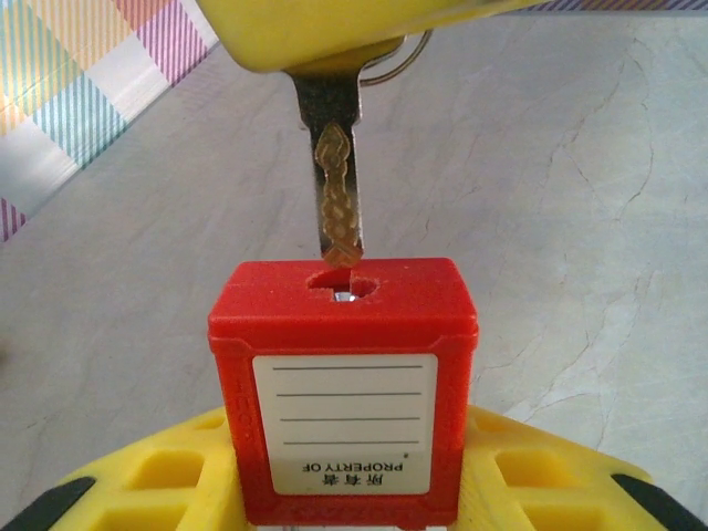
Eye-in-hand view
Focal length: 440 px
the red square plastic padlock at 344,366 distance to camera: 62 millimeters.
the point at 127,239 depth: 441 millimeters.
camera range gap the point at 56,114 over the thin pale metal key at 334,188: 452 millimeters.
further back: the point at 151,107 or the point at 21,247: The point at 151,107.
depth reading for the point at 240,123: 508 millimeters.
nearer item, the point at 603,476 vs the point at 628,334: The point at 603,476.
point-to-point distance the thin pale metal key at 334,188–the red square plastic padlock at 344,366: 27 millimeters.
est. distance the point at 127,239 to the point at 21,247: 154 millimeters.
